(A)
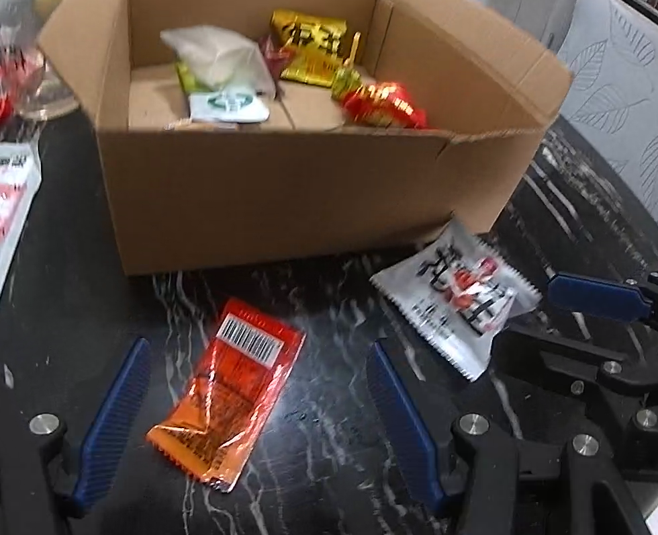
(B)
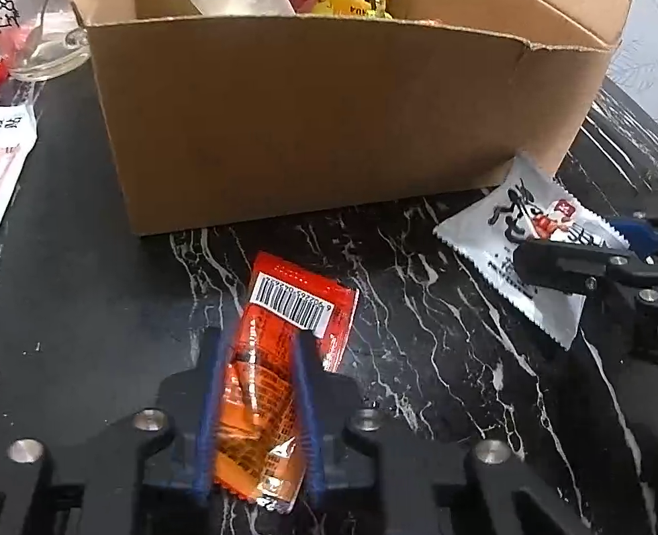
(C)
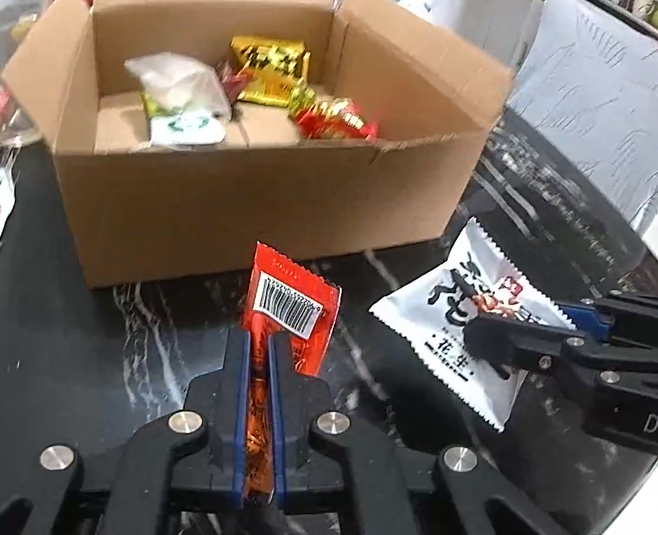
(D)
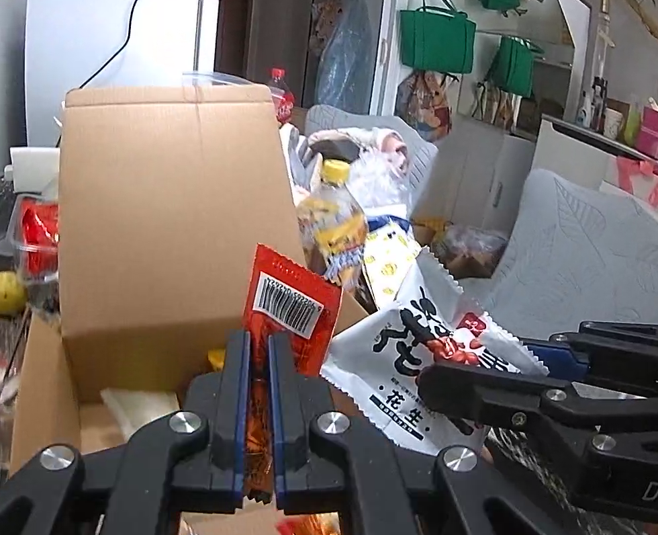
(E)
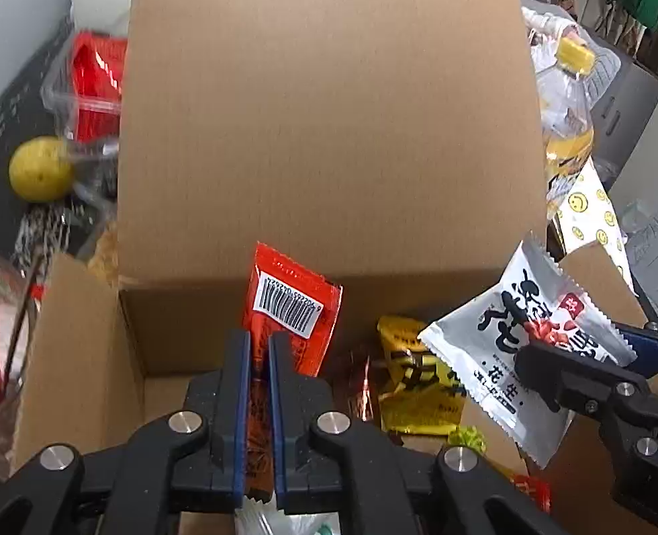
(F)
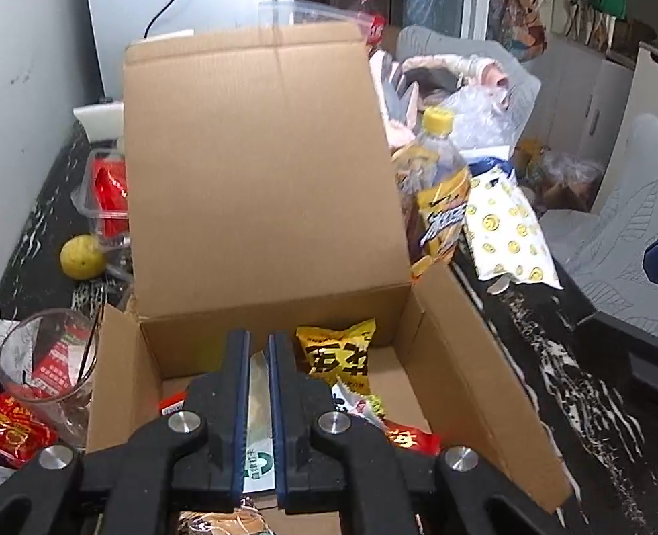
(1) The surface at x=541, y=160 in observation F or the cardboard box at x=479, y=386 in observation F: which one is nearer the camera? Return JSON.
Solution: {"result": "cardboard box at x=479, y=386 in observation F"}
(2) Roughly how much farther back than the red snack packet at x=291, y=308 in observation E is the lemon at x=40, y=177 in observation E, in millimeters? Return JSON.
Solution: {"result_mm": 116}
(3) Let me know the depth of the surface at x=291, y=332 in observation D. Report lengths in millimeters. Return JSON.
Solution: {"result_mm": 137}
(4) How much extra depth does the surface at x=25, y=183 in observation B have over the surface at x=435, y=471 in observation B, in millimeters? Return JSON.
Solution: {"result_mm": 83}
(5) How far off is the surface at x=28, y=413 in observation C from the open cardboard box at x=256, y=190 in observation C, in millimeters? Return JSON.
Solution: {"result_mm": 150}
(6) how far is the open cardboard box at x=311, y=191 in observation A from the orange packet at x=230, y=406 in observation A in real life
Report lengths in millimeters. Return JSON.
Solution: {"result_mm": 95}
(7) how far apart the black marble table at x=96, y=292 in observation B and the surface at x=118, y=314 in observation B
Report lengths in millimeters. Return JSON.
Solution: {"result_mm": 14}
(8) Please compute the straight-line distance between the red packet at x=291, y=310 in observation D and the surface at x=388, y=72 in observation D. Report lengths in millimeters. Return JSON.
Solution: {"result_mm": 2102}
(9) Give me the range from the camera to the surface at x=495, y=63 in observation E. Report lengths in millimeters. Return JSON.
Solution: {"result_mm": 200}
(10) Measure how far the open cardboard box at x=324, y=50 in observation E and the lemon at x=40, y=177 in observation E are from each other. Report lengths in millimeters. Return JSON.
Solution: {"result_mm": 236}
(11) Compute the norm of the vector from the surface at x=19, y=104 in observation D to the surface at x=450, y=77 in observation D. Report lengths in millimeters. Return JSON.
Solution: {"result_mm": 2061}
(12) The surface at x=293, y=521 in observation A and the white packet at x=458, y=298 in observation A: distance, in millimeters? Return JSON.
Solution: {"result_mm": 130}
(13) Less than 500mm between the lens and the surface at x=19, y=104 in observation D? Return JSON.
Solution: {"result": false}
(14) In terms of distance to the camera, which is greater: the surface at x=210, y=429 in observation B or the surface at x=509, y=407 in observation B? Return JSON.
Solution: {"result": "surface at x=509, y=407 in observation B"}
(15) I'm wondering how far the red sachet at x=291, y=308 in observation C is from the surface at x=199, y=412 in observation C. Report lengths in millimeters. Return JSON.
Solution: {"result_mm": 59}
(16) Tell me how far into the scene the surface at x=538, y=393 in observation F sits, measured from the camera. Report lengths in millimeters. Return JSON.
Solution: {"result_mm": 379}
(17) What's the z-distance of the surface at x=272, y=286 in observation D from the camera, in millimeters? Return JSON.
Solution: {"result_mm": 132}
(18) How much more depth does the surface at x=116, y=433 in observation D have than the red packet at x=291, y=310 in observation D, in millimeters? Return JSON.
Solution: {"result_mm": 172}
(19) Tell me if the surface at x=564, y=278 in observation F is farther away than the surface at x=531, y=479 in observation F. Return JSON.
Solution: {"result": true}
